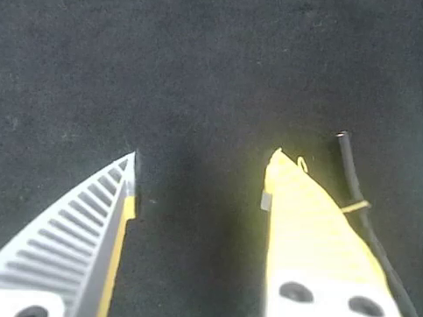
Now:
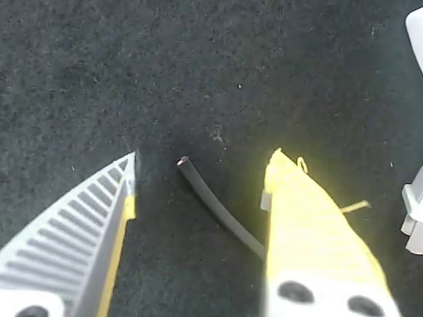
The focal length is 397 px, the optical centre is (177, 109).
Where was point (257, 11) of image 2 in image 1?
[340, 97]
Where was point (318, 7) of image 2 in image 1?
[391, 103]
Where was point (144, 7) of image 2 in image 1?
[245, 74]
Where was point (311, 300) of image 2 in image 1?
on the gripper
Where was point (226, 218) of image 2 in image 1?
hidden
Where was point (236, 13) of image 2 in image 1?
[322, 95]
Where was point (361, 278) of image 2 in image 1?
on the gripper
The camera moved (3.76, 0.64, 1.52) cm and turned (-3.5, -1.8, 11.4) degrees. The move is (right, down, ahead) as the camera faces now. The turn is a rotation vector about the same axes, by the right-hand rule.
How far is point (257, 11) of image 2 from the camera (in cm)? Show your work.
Match in image 1: (340, 97)
Lens distortion: small
Corrected for the turn = (340, 97) rotated by (3.5, 1.8, -11.4) degrees = (348, 39)
Shift in x = 348 - 257 = 91 px
Pixels from centre = 348 - 177 = 171 px
Depth = (focal length * move right - pixels from centre * move ahead) / shift = (397 * 3.76 - 171 * 1.52) / 91 = (1492.72 - 259.92) / 91 = 1232.8 / 91 = 13.5 cm
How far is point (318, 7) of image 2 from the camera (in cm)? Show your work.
Match in image 1: (391, 103)
Lens distortion: small
Corrected for the turn = (391, 103) rotated by (3.5, 1.8, -11.4) degrees = (401, 34)
Shift in x = 401 - 318 = 83 px
Pixels from centre = 401 - 177 = 224 px
Depth = (focal length * move right - pixels from centre * move ahead) / shift = (397 * 3.76 - 224 * 1.52) / 83 = (1492.72 - 340.48) / 83 = 1152.24 / 83 = 13.9 cm
